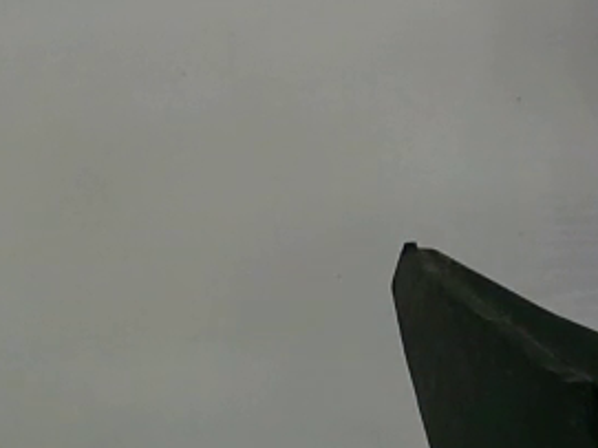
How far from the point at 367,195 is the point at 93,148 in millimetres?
127

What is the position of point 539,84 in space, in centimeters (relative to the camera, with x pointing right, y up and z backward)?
(9.5, 5.6, -36.0)

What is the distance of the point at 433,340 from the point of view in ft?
0.448

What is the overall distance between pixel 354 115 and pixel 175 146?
8.0 cm

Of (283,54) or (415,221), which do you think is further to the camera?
(283,54)

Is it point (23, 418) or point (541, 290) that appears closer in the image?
point (541, 290)

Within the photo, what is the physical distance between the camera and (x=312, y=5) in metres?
0.392

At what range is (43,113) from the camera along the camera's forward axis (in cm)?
40.2

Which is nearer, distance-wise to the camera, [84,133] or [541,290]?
[541,290]

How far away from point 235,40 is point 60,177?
0.336 feet

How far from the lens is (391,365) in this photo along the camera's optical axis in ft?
1.111

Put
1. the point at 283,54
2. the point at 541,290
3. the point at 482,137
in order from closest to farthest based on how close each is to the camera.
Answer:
the point at 541,290 < the point at 482,137 < the point at 283,54

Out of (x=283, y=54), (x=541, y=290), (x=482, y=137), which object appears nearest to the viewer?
(x=541, y=290)

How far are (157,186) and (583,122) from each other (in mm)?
175

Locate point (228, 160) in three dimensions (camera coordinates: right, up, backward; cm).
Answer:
(-3.1, 2.8, -37.5)

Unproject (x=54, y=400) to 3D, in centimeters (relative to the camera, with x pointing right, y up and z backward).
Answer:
(-10.4, -7.5, -36.0)

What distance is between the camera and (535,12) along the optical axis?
370mm

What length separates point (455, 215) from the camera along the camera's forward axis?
35.1cm

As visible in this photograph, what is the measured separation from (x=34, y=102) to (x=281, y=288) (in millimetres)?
156

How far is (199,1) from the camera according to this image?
0.405 metres

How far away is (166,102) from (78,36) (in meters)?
0.066

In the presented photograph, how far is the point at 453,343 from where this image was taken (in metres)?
0.128

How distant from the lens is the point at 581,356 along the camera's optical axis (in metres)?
0.100
